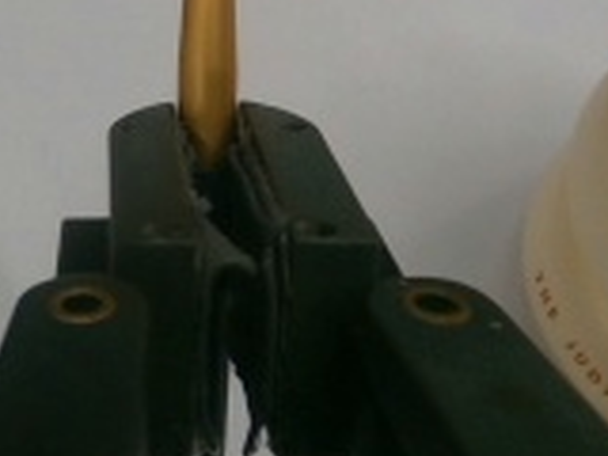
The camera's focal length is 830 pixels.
> What's the distance from my viewpoint to point (511, 199)?
About 25.0 cm.
> Calculate the distance from point (252, 172) to point (526, 47).
About 20.2 cm.
> Find the difference in distance from the camera, point (28, 233) versus point (397, 408).
About 15.7 cm.
> Tell me the distance from the viewpoint to point (514, 264).
About 24.0 cm.
> distance from point (207, 32) to point (511, 199)?
About 15.8 cm.
> Which one is closer to the lens, point (252, 172) or point (526, 47), in this image?
Point (252, 172).
> Estimate the camera's range to point (207, 32).
About 11.0 cm.
